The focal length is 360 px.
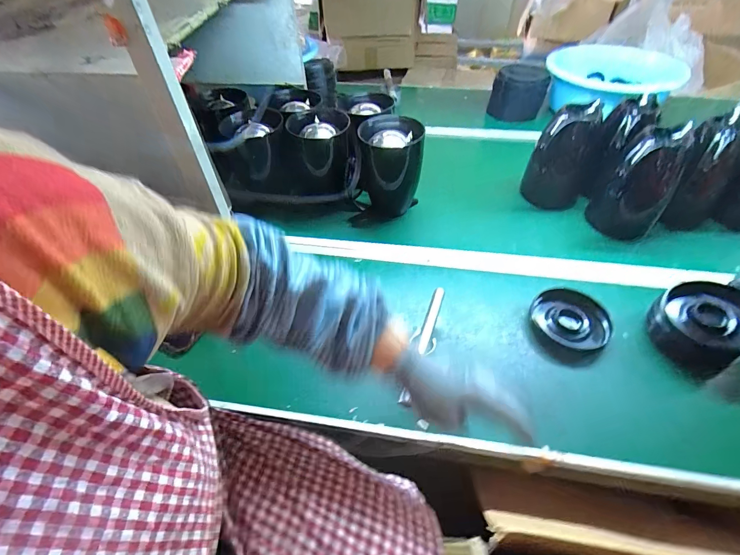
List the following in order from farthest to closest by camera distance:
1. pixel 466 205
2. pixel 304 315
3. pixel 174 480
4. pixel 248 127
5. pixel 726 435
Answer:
pixel 466 205
pixel 248 127
pixel 726 435
pixel 304 315
pixel 174 480

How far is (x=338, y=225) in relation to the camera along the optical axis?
827mm

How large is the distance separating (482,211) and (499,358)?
1.309 feet

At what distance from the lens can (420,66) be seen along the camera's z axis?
190.4 centimetres

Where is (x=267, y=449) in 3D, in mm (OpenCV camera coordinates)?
(-111, 186, 389)

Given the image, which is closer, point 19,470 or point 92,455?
point 19,470

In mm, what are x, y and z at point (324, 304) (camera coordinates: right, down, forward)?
(-45, 27, 351)

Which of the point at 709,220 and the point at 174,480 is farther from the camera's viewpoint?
the point at 709,220

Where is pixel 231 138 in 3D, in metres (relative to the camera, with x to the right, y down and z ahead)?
(-0.296, -0.296, 0.769)

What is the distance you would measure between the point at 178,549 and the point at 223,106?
825 millimetres

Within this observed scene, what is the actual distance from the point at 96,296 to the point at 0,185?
0.226ft

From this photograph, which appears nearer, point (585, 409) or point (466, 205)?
point (585, 409)

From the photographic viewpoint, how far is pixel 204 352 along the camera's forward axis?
58.7cm

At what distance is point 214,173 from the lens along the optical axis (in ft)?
2.088

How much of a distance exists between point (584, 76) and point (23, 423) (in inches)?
62.15

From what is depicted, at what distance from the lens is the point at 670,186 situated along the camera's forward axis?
0.691 metres

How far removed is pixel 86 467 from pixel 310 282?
8.26 inches

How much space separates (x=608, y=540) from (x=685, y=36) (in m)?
2.065

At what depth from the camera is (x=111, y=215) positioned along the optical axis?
0.220 m

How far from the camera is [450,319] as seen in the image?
2.040 feet

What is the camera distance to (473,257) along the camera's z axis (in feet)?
2.331

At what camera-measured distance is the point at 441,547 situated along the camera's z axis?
1.136 ft

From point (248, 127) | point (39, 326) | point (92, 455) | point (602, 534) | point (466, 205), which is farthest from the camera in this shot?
point (466, 205)
